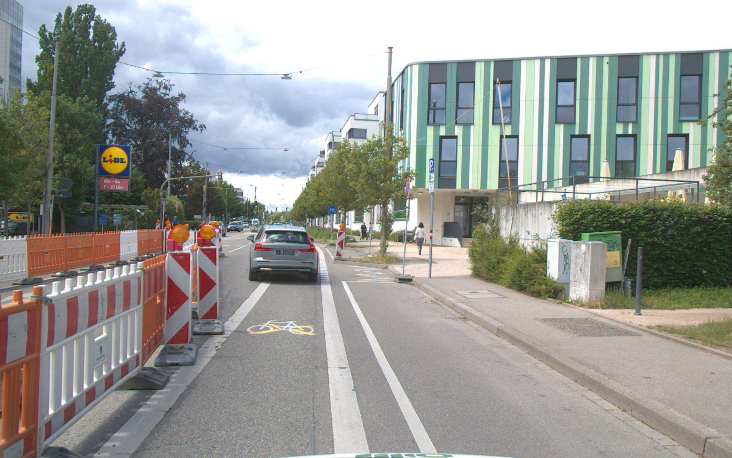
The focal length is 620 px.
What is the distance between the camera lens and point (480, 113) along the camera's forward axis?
38.8 metres

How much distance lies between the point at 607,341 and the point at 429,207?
39.7 metres

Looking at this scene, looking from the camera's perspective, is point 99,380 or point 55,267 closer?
point 99,380

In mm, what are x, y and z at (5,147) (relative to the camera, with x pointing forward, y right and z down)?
(27877, -16597, -3335)

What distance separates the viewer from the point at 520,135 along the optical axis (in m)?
38.2

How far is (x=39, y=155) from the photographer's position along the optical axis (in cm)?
3151

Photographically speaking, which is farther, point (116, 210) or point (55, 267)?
point (116, 210)

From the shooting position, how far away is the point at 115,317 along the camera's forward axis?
4967mm

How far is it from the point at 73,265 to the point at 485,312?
40.4 ft

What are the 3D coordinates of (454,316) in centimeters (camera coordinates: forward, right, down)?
(1113, 149, 157)

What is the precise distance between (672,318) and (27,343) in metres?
9.52

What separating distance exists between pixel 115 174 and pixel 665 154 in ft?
136

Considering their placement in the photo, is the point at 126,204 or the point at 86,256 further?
the point at 126,204

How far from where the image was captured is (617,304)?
11.3 metres

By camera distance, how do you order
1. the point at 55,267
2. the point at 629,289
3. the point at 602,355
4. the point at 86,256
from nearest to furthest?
the point at 602,355, the point at 629,289, the point at 55,267, the point at 86,256

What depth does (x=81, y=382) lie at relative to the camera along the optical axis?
429cm

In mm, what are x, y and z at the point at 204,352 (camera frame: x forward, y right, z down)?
(7439, -2030, 1459)

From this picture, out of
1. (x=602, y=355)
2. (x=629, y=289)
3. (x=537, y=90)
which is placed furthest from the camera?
(x=537, y=90)

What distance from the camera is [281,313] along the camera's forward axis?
11049mm

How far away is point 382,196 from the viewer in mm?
25600

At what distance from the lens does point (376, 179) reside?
1027 inches

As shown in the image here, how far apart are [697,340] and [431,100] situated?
33.4 meters

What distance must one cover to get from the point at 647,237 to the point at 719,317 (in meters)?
3.79
